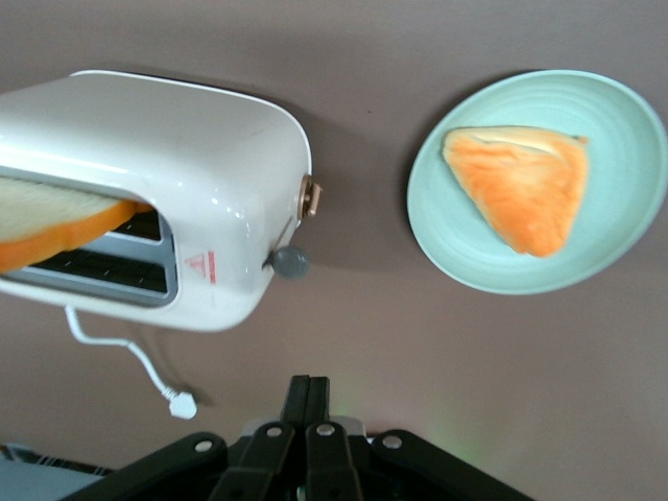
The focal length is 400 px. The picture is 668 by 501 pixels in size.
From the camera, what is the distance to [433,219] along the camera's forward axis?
1.228ft

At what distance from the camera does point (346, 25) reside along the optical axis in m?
0.306

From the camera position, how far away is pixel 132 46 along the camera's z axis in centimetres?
33.4

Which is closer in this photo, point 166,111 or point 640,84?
point 166,111

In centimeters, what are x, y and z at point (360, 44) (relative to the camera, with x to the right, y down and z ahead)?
(1.7, -16.1, 31.1)

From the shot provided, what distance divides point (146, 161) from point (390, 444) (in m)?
0.193

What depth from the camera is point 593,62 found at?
29.6cm

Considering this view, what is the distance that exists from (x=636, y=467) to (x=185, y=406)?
622mm

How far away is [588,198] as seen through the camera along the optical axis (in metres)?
0.346

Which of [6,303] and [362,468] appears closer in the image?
[362,468]

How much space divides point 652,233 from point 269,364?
441mm

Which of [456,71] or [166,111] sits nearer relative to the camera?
[166,111]

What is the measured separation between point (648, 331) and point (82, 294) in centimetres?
52.5

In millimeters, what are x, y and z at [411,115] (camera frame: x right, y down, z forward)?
(61, -114, 335)

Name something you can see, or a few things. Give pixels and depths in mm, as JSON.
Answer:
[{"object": "pale green plate", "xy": [616, 223], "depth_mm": 348}, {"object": "small dark grey lever button", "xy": [289, 262], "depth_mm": 256}, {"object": "cream-white rounded toaster", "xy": [158, 199], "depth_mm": 221}]

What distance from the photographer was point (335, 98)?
336mm

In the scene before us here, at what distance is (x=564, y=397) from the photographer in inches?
19.10

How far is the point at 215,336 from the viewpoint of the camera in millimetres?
510
